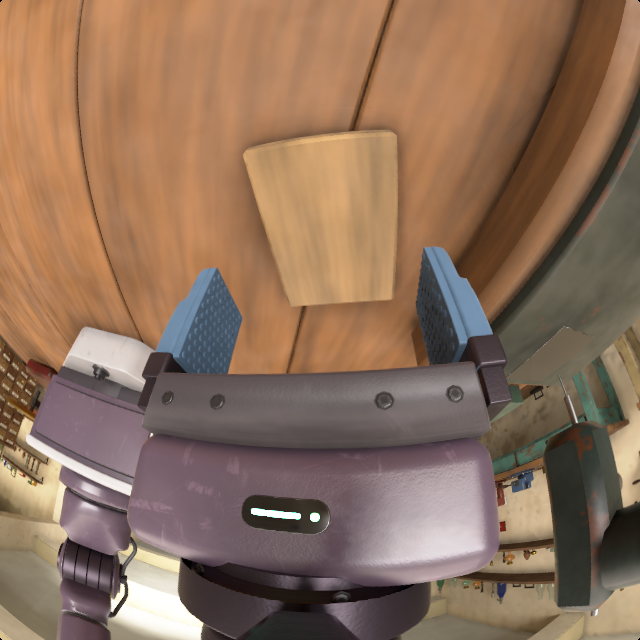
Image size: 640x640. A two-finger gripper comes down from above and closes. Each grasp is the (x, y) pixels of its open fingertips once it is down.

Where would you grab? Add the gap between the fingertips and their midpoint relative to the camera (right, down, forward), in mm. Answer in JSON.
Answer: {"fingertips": [[263, 236], [403, 222]], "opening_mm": 90, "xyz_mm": [8, -58, 163]}

